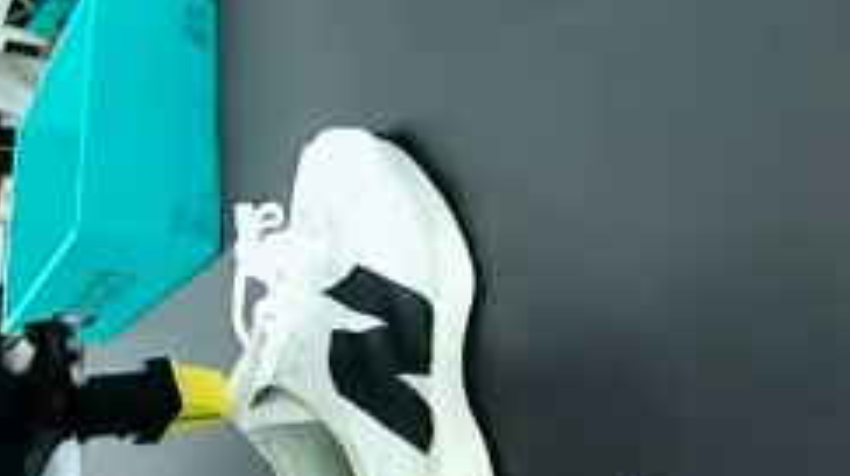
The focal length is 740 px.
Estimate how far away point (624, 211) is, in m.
0.335
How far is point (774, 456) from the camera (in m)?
0.256
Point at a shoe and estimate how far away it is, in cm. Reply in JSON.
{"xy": [348, 386], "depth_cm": 35.8}
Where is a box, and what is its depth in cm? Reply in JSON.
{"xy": [113, 222], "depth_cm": 62.0}
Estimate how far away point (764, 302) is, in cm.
27.0
